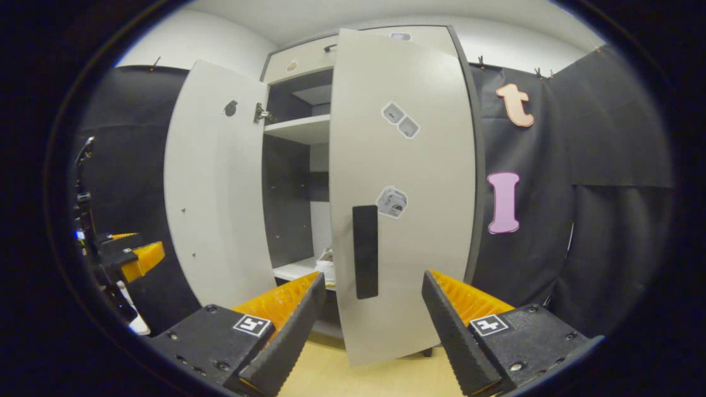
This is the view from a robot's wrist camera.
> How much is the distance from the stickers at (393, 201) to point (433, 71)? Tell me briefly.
The segment joining the stickers at (393, 201) and point (433, 71) has a length of 289 millimetres.
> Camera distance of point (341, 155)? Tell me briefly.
Point (341, 155) has a depth from the camera of 306 millimetres.
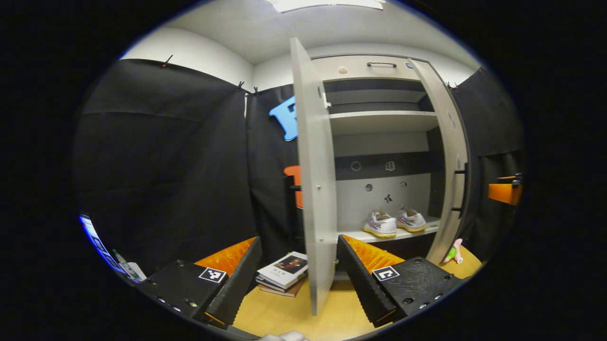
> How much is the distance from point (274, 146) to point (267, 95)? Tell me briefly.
The segment joining point (274, 146) and point (267, 95) has a length of 467 millimetres.
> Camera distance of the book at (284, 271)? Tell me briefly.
The book at (284, 271) has a depth from the camera of 563 millimetres.
